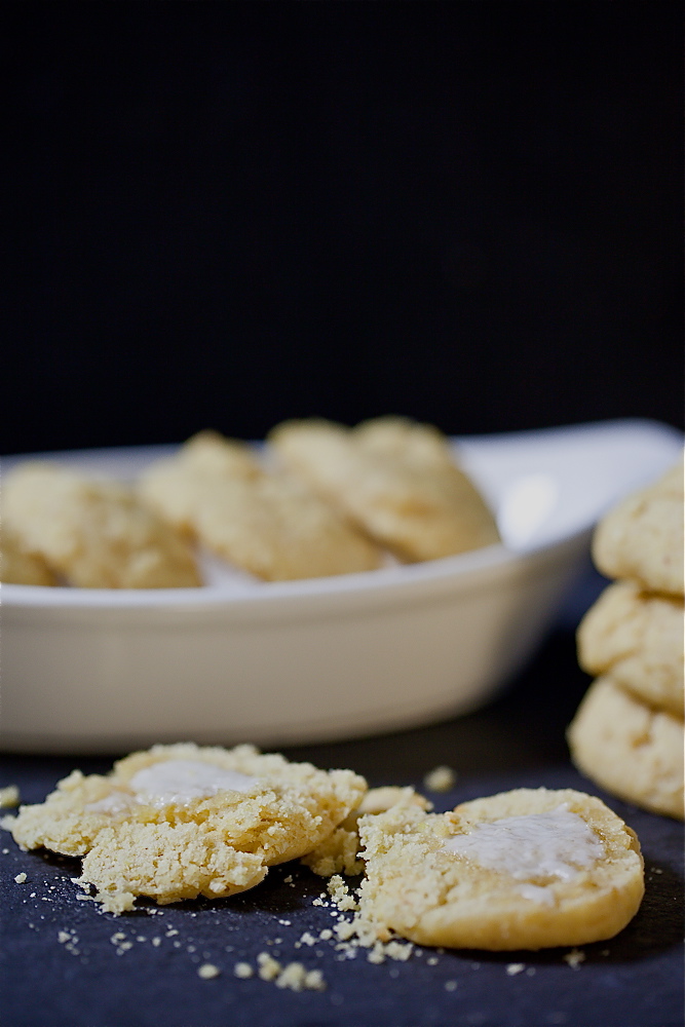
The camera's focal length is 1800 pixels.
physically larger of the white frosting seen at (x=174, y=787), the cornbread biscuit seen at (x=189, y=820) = the cornbread biscuit
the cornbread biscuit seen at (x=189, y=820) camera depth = 34.1cm
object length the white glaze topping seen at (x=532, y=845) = 2.9cm
